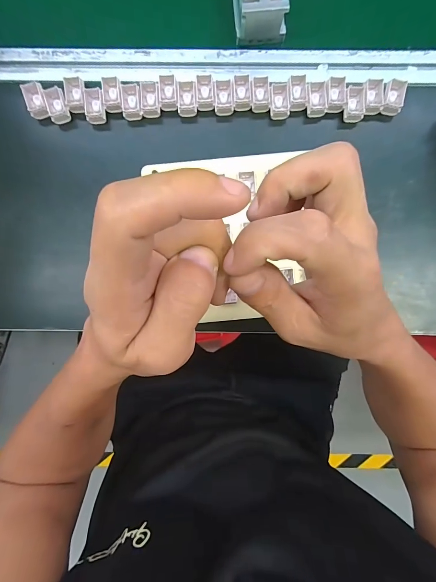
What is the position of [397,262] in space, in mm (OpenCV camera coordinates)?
(216, -34, 356)

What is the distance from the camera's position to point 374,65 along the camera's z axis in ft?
1.174

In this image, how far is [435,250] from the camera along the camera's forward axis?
0.351 meters

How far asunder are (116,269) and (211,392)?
0.338 m

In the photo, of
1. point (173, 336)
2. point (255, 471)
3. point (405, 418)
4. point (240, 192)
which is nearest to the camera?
point (240, 192)

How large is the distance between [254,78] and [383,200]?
0.685ft

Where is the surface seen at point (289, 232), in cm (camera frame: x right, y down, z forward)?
(2.8, -2.3, 11.6)

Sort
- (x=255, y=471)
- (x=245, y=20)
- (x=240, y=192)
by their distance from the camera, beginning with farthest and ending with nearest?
(x=245, y=20)
(x=255, y=471)
(x=240, y=192)

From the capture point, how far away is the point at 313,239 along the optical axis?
0.373 feet

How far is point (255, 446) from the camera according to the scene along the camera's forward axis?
33.1 centimetres

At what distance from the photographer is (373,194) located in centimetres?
35.9

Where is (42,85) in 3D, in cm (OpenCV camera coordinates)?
(-20.7, -24.2, 34.8)

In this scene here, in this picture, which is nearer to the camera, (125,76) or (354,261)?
(354,261)

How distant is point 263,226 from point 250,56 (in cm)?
34.8

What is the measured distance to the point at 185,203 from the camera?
0.090 m

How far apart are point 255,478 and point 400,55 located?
50.2 centimetres

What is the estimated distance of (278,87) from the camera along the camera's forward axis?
0.352 metres

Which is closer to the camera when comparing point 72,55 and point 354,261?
point 354,261

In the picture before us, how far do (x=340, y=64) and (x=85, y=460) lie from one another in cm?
50.7

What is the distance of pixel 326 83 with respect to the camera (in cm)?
34.1

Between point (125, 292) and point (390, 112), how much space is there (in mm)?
393

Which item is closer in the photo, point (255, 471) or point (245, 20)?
point (255, 471)

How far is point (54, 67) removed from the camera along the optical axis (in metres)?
0.354
